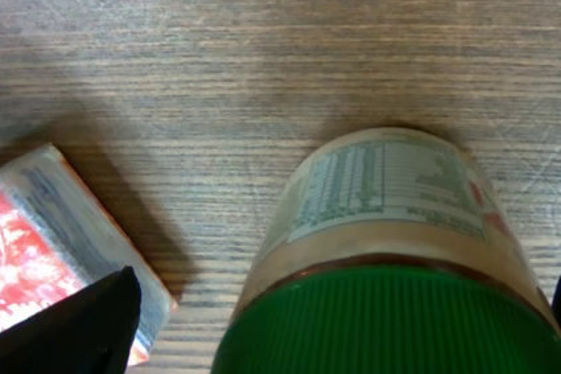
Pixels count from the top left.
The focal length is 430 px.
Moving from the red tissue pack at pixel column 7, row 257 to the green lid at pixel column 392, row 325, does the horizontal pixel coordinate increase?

yes

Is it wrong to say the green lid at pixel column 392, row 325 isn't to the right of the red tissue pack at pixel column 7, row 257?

yes

